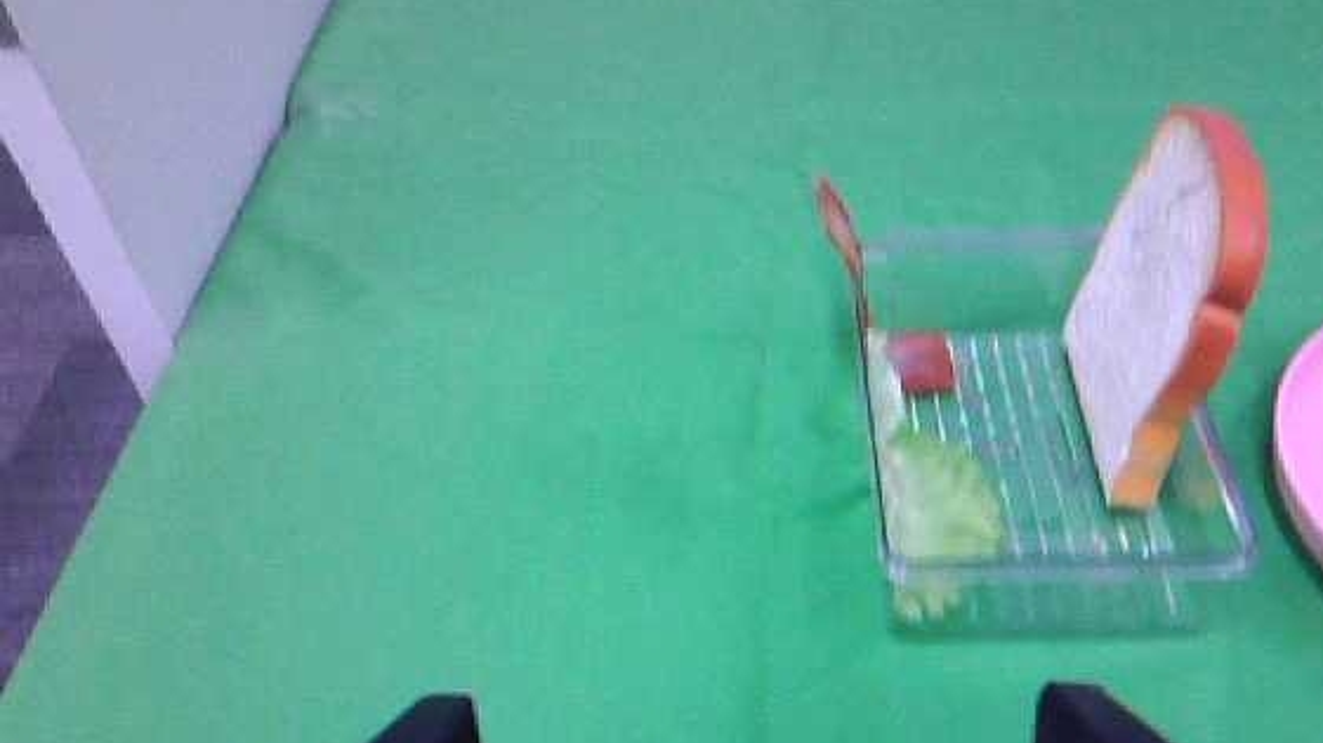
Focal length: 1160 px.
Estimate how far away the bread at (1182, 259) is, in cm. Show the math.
Actual span ≈ 14.2 cm
Edges: (1094, 456), (1241, 129)
Apparent span = √((1241 − 1094)² + (456 − 129)²) = 359 px
Depth = focal length × actual span / apparent span = 1160 × 14.2 / 359 = 45.9 cm
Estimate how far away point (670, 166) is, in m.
0.672
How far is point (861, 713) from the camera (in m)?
0.426
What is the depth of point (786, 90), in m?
0.728
